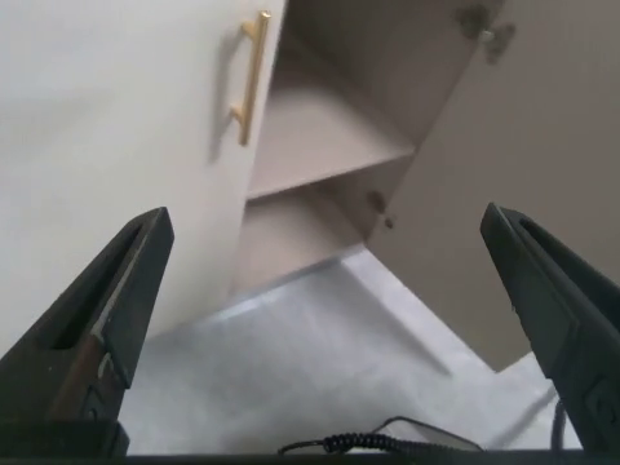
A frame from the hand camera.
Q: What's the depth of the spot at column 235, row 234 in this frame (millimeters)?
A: Looks like 655 mm.
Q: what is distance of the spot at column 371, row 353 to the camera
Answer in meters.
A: Somewhere near 0.977 m.
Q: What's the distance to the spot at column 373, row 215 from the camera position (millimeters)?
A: It's about 972 mm away.
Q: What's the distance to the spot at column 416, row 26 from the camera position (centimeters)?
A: Around 73.2 cm.
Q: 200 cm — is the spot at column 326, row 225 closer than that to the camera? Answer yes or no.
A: yes
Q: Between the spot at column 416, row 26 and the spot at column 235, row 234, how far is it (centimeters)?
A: The distance is about 47.6 cm.
